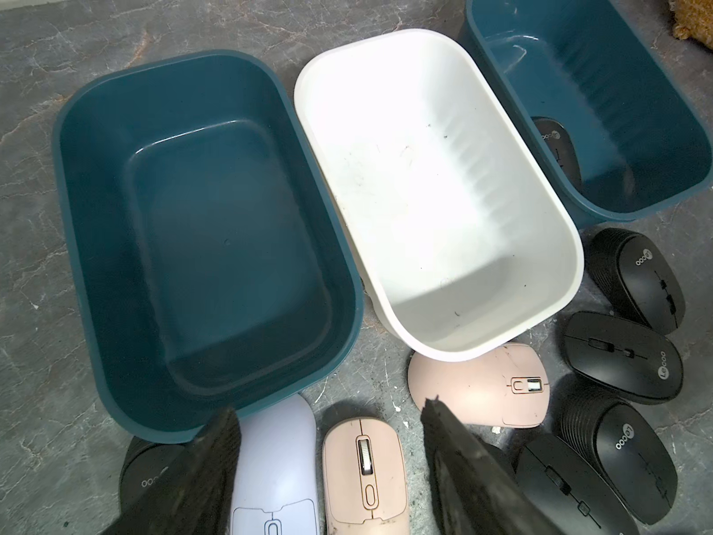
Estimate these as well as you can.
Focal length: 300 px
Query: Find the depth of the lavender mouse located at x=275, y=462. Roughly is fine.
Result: 20 centimeters.
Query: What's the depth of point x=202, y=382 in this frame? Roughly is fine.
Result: 22 centimeters.
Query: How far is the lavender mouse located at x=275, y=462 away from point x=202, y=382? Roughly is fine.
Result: 8 centimeters.
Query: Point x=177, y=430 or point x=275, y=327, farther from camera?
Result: Point x=275, y=327.
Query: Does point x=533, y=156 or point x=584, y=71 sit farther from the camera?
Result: Point x=584, y=71.
